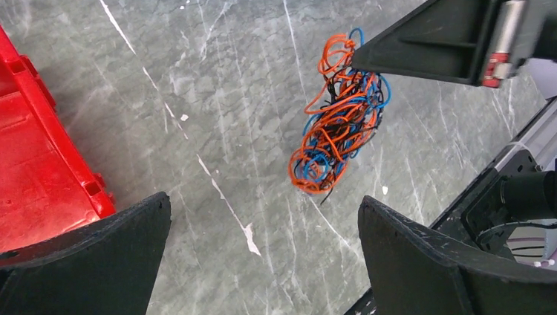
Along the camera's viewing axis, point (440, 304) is 2.9 in out.
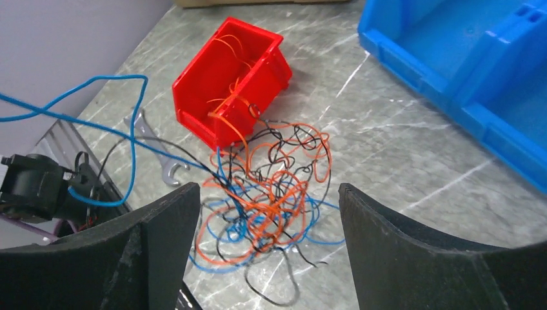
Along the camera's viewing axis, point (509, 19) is 9.1 in out.
